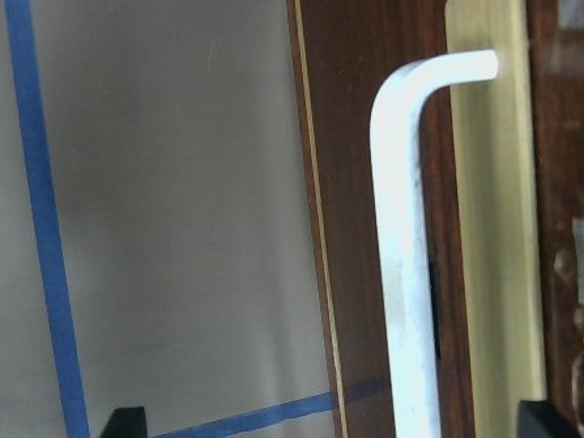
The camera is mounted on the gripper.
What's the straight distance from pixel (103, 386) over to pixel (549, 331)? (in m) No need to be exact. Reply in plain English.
Pixel (549, 331) lies at a distance from pixel (103, 386) of about 0.21 m.
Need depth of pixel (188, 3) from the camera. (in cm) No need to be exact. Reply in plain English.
Seen from the camera, pixel (188, 3) lies at a depth of 28 cm.
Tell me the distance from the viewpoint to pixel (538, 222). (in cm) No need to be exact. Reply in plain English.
Pixel (538, 222) appears at a camera distance of 15 cm.
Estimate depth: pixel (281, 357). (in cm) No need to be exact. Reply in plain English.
The distance between the lens and pixel (281, 357) is 32 cm.
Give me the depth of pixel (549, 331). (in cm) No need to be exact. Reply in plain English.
In camera coordinates, pixel (549, 331) has a depth of 16 cm.
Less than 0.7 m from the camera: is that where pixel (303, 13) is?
yep
